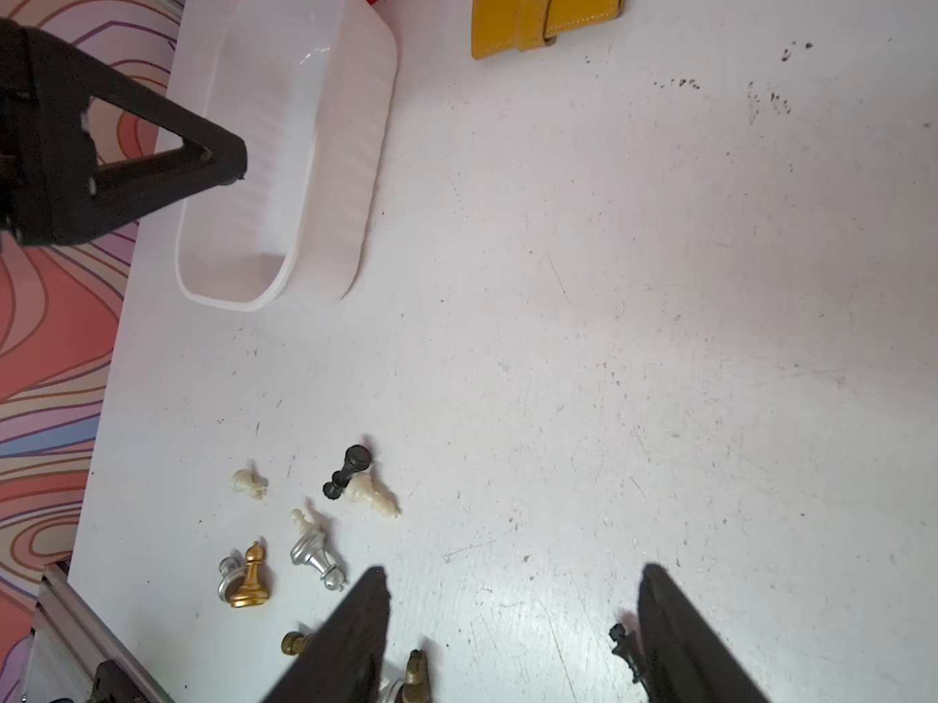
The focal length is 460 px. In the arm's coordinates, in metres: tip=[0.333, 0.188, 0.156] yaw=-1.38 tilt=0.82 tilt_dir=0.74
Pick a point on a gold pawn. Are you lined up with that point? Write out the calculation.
Gold pawn: at (251, 594)
Where the gripper would land if it went straight down: (667, 501)
Gap right in the picture ≈ -0.308 m
Gap up in the picture ≈ -0.085 m
Picture right, in the arm's axes = (cos(yaw), sin(yaw)) = (cos(-1.38), sin(-1.38)) = (0.190, -0.982)
Picture up, in the arm's axes = (-sin(yaw), cos(yaw)) = (0.982, 0.190)
Move = gap right × picture right + gap up × picture up = -0.308 × (0.190, -0.982) + (-0.085) × (0.982, 0.190) = (-0.142, 0.286) m
New position = tip + move = (0.333, 0.188) + (-0.142, 0.286) = (0.191, 0.474) m
Length of the move = √((-0.142)² + 0.286²) = 0.319 m
Lined up (within 0.02 m)? 0.319 ≥ 0.02, so no
